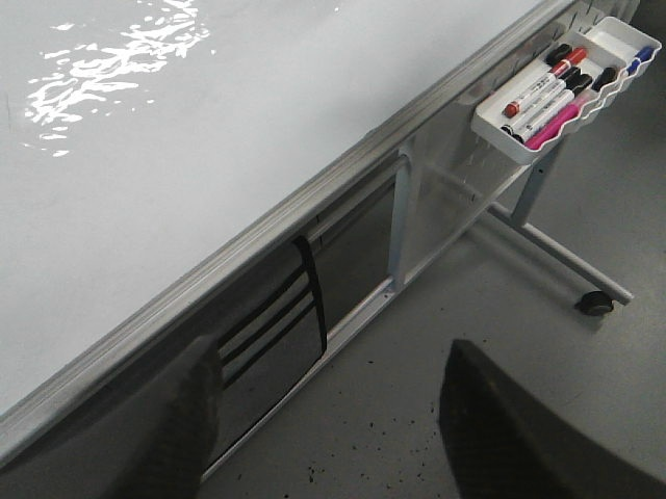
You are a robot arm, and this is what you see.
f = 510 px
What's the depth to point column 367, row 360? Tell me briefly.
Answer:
Relative to the camera, point column 367, row 360 sits at a depth of 111.4 cm.
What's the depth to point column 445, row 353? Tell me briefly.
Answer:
Relative to the camera, point column 445, row 353 sits at a depth of 111.6 cm.
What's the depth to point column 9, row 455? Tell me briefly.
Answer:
Relative to the camera, point column 9, row 455 sits at a depth of 27.7 cm.
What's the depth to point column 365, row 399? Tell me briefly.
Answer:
Relative to the camera, point column 365, row 399 sits at a depth of 106.7 cm.
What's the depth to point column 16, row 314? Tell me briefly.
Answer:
Relative to the camera, point column 16, row 314 sits at a depth of 26.7 cm.
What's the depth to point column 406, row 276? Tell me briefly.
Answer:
Relative to the camera, point column 406, row 276 sits at a depth of 75.0 cm.
